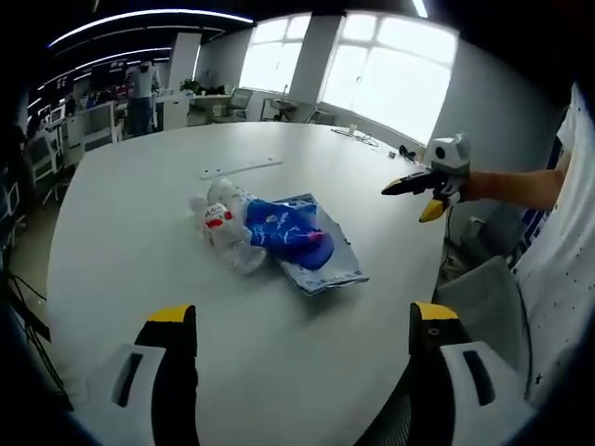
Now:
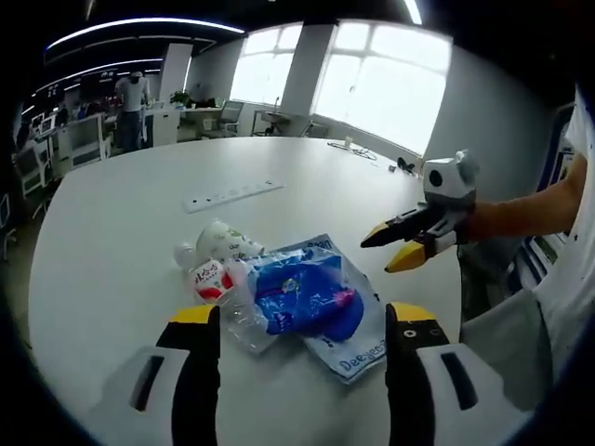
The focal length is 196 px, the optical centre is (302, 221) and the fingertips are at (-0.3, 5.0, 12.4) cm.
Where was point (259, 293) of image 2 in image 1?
[249, 218]
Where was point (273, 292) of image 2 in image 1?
[259, 220]
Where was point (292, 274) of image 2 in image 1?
[275, 212]
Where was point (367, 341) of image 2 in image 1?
[333, 272]
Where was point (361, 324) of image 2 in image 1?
[330, 260]
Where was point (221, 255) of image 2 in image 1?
[226, 201]
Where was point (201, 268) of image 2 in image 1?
[210, 207]
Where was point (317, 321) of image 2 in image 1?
[291, 247]
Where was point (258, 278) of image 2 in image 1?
[249, 206]
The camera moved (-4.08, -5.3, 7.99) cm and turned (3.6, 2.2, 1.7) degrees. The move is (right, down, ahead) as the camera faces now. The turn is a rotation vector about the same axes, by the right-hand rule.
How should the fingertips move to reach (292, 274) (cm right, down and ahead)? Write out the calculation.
Same point in image 1: (275, 212)
Lens distortion: small
Corrected for the turn = (275, 212) rotated by (-3.6, -2.2, -1.7) degrees = (267, 225)
Shift in y = 225 - 274 = -49 px
Pixels from centre = 225 - 221 = 4 px
Depth = (focal length × move down - pixels from centre × move ahead) / shift = (196 × (-5.3) - 4 × 7.99) / (-49) = (-1038.8 - 31.96) / (-49) = -1070.76 / (-49) = 21.9 cm
Right of the camera ≈ -1.2 cm
Down from the camera ≈ 6.1 cm
From the fingertips = (right, down, depth) - fingertips = (-1.2, 6.1, 21.9) - (-0.3, 5.0, 12.4) = (-0.9, 1.1, 9.5) cm
Is that point where the fingertips would close? no
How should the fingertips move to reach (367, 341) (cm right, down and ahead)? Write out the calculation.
Same point in image 1: (333, 272)
Lens distortion: too large to triangulate
Depth by eye ≈ 19.5 cm
Right of the camera ≈ 7.8 cm
Down from the camera ≈ 14.6 cm
From the fingertips = (right, down, depth) - fingertips = (7.8, 14.6, 19.5) - (-0.3, 5.0, 12.4) = (8.1, 9.6, 7.1) cm
Is that point where the fingertips would close? no
